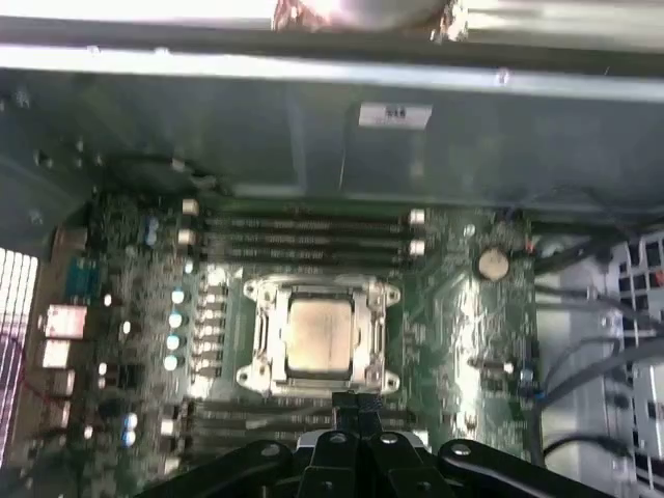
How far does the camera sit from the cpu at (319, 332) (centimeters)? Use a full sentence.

The camera is separated from the cpu at (319, 332) by 26.2 centimeters.

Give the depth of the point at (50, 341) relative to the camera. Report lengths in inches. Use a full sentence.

From where the picture was taken, the point at (50, 341) is about 9.4 inches away.

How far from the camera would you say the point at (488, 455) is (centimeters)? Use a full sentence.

From the lens, the point at (488, 455) is about 10.6 centimeters away.

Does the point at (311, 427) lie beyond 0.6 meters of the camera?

No.

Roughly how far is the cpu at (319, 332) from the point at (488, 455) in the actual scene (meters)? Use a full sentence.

The actual distance between the cpu at (319, 332) and the point at (488, 455) is close to 0.164 meters.

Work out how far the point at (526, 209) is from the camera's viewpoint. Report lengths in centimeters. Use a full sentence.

The point at (526, 209) has a depth from the camera of 28.7 centimeters.

